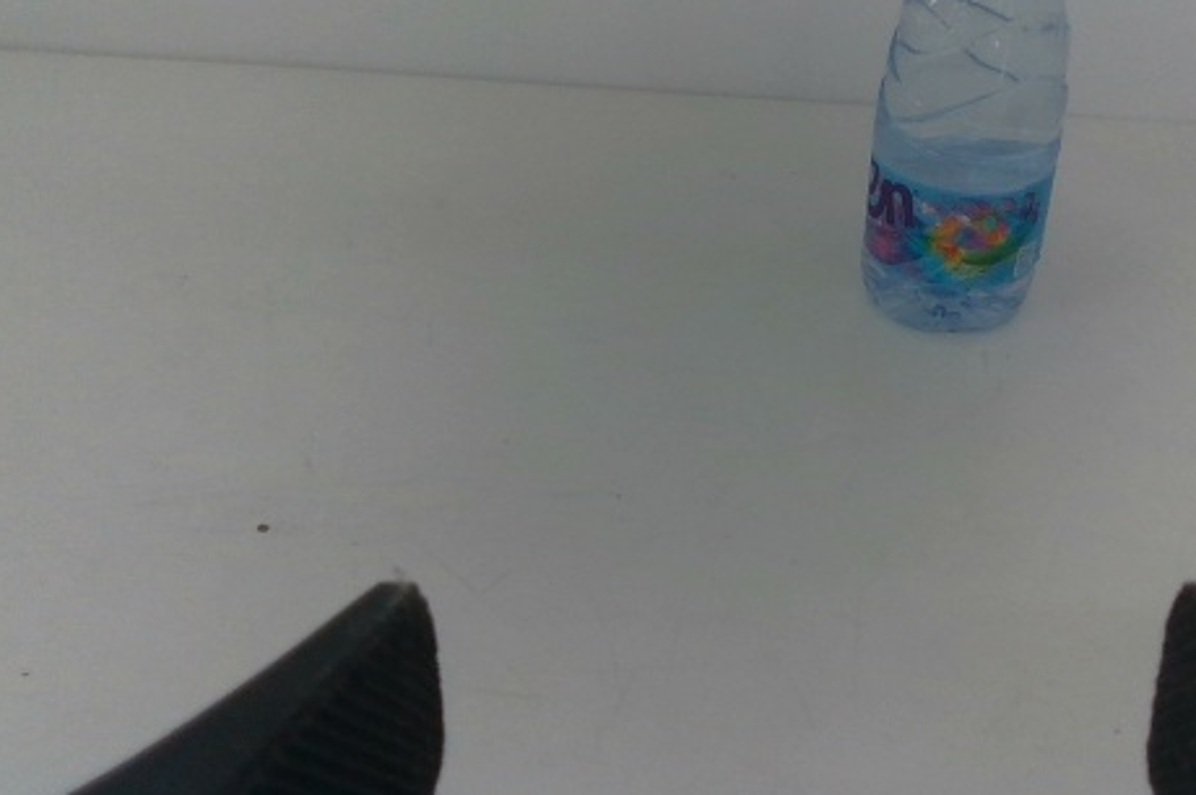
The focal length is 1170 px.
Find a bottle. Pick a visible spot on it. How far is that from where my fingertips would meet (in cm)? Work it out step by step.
Where the fingertips would meet: at (800, 669), depth ≈ 11.9 cm
Bottle: at (971, 110), depth ≈ 39.0 cm
Ahead = object depth - fingertip depth = 39.0 - 11.9 = 27.1 cm
Right of the fingertips ≈ 7.1 cm
Down from the fingertips ≈ -11.3 cm
Distance = √(ahead² + right² + down²) = √(27.1² + 7.1² + (-11.3)²) = 30.2 cm
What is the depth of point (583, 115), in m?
0.589
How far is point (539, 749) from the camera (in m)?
0.292
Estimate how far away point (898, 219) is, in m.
0.419
